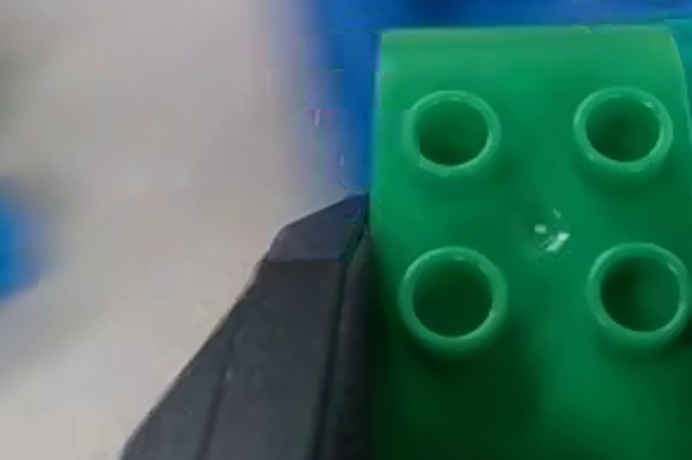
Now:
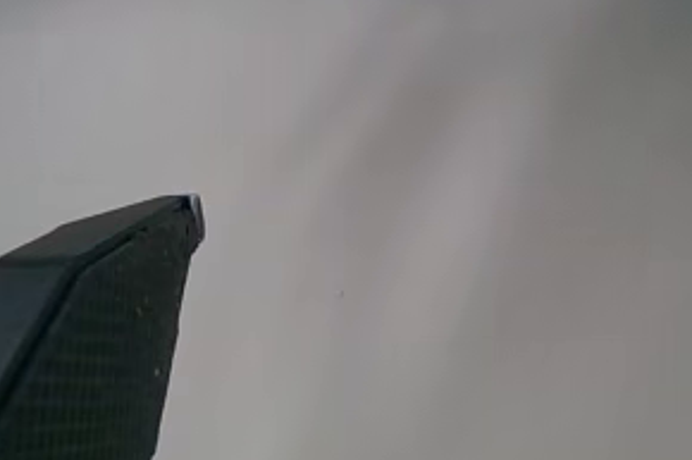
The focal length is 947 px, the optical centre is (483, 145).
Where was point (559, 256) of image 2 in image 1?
out of view
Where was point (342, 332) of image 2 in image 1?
out of view
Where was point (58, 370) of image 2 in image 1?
on the gripper
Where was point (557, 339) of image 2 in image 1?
out of view
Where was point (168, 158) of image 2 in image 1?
out of view
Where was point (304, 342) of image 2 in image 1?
out of view
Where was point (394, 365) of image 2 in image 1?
out of view
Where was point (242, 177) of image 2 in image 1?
out of view
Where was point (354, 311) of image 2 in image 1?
out of view
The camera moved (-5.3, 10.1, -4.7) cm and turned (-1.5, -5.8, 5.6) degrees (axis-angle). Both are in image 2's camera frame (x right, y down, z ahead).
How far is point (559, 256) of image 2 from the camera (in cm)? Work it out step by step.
Match in image 1: out of view, so can't triangulate
Depth by eye ≈ 19.9 cm
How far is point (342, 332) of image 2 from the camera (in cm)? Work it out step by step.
Match in image 1: out of view, so can't triangulate
Depth by eye ≈ 18.8 cm
